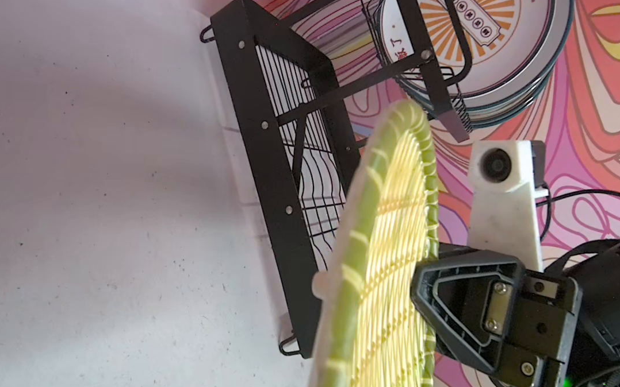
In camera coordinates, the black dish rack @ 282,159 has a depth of 42.6 centimeters.
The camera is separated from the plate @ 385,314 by 16.4 centimeters.
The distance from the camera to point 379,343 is 15.7 centimeters.
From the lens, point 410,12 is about 37.3 centimeters away.
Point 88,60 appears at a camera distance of 32.9 centimeters.
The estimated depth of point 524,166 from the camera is 24.9 centimeters.
